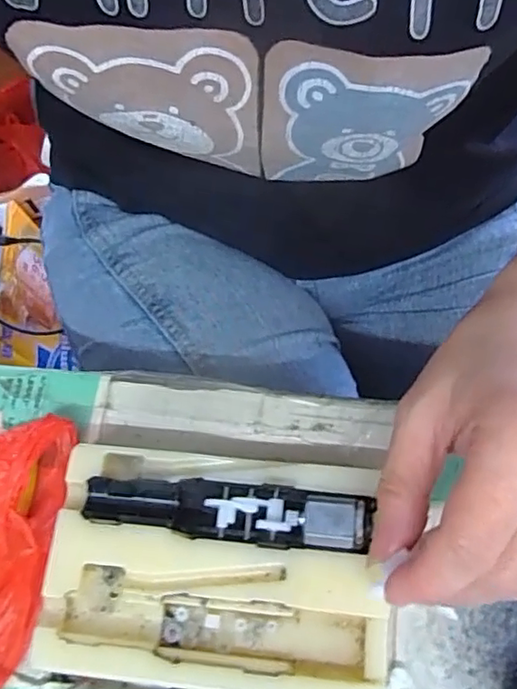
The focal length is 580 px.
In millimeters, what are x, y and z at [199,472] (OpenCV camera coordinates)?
(-25, 55, 248)

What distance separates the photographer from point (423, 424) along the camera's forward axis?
0.639 ft

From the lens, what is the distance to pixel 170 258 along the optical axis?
34.5 cm

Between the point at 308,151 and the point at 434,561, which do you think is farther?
the point at 308,151

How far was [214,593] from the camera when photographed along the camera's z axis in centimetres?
22.9

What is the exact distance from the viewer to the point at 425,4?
18.8 centimetres

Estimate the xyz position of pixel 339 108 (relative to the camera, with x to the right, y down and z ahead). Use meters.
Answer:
(0.030, -0.089, 0.224)

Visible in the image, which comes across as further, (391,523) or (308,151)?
(308,151)

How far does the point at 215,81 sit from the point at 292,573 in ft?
0.63

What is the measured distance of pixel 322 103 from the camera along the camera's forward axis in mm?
224

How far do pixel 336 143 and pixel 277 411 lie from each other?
12.0 cm

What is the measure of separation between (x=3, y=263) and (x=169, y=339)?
389 millimetres

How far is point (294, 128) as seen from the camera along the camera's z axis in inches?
9.30

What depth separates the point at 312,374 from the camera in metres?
0.34

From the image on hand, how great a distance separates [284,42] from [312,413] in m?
0.15

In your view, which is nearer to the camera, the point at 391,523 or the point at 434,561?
the point at 434,561

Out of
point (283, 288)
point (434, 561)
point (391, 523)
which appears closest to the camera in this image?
point (434, 561)

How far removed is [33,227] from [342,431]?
22.02 inches

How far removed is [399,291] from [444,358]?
0.21 meters

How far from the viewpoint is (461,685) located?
0.748 feet

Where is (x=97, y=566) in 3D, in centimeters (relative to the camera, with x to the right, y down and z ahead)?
(-6.7, 9.3, 24.1)

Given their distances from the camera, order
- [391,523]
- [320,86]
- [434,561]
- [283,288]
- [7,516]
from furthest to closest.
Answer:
[283,288], [7,516], [320,86], [391,523], [434,561]

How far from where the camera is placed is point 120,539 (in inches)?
9.38
